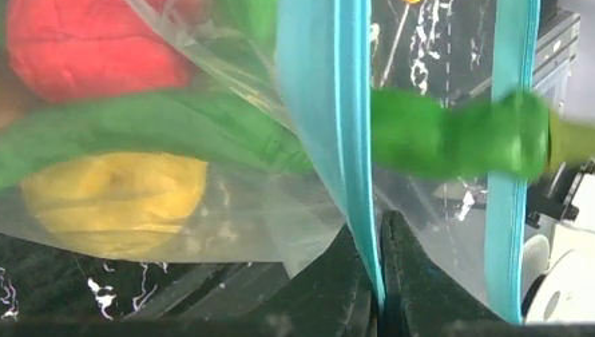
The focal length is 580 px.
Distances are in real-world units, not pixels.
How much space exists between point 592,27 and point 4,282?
706 mm

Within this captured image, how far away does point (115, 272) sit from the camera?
37.8cm

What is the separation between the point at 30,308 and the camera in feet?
1.142

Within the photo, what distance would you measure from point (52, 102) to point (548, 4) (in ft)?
2.083

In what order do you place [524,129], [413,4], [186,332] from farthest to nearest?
[413,4] → [524,129] → [186,332]

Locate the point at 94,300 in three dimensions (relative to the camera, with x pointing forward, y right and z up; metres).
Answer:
(0.376, -0.121, -0.080)

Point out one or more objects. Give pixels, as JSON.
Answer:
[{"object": "zipper", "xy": [324, 20]}]

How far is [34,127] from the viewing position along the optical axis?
0.239 m

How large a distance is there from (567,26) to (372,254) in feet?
2.405

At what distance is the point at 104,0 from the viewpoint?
0.746 feet

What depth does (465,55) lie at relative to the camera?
0.573m

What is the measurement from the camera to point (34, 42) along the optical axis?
0.749ft

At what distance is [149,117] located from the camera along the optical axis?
0.226 meters

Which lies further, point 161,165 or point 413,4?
point 413,4

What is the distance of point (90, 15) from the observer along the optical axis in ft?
0.739

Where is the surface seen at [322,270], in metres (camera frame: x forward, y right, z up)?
(0.100, 0.005, -0.017)

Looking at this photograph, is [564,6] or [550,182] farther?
[564,6]
